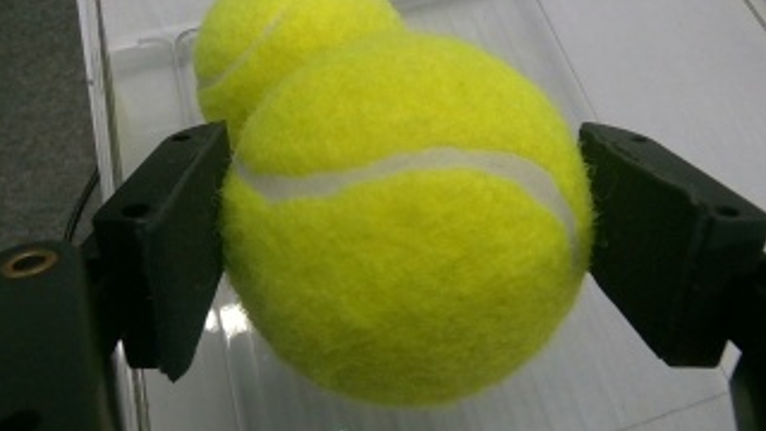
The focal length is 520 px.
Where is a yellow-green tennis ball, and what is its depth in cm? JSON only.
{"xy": [408, 197], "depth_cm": 7.8}
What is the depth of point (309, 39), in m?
0.142
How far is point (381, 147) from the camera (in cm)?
7.9
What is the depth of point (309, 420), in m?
0.153
